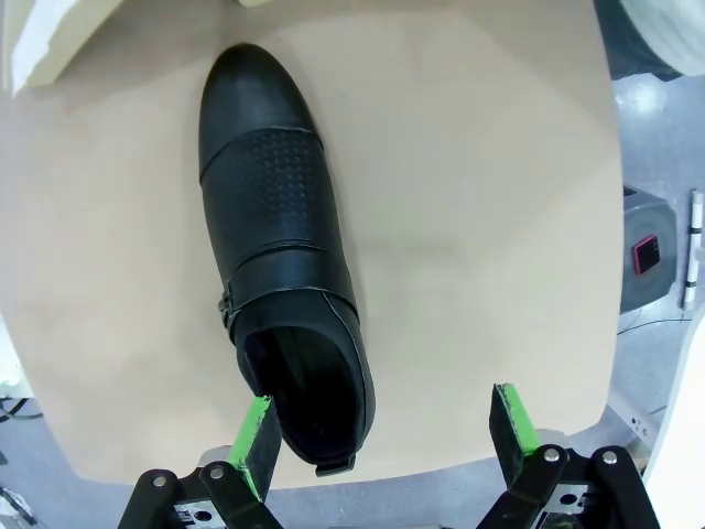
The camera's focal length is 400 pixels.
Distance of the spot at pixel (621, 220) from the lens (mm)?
282 millimetres
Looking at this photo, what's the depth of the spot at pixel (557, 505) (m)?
0.079 metres
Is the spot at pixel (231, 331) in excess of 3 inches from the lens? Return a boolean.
True
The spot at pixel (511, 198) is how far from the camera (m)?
0.276 metres
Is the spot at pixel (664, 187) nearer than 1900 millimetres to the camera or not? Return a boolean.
True
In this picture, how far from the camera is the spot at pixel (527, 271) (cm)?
29.2 centimetres
